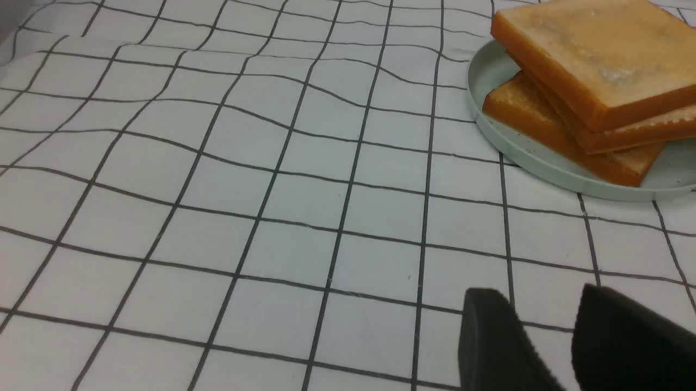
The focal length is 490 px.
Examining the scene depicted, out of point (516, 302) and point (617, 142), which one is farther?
point (617, 142)

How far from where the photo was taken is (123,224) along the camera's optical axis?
272mm

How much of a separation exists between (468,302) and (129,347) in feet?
0.585

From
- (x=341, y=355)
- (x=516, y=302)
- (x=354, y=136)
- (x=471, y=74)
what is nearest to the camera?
(x=341, y=355)

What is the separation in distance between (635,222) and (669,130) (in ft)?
0.192

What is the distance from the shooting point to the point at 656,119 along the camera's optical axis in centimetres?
29.2

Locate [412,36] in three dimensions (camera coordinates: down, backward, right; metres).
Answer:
(-0.145, -0.430, 0.054)

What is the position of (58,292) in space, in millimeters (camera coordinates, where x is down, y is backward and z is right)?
(45, -242, -143)

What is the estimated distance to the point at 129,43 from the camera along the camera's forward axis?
1.281 ft

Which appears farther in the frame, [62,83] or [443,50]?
[443,50]

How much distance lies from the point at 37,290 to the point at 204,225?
8.5 cm

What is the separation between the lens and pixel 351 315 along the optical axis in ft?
0.808

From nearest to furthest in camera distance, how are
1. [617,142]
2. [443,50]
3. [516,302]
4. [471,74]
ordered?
[516,302], [617,142], [471,74], [443,50]

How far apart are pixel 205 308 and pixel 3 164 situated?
0.162 meters

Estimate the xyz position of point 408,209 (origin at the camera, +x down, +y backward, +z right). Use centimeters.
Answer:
(0.5, -29.6, 3.5)

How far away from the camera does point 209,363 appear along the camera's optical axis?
8.84 inches

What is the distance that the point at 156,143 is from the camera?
31.2 cm

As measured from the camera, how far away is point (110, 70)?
14.29 inches

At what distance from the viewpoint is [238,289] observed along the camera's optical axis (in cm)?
25.1

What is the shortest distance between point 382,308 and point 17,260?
0.188 metres

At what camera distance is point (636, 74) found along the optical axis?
0.966 feet

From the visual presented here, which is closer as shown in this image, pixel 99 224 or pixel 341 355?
pixel 341 355

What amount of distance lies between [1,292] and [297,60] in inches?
9.61
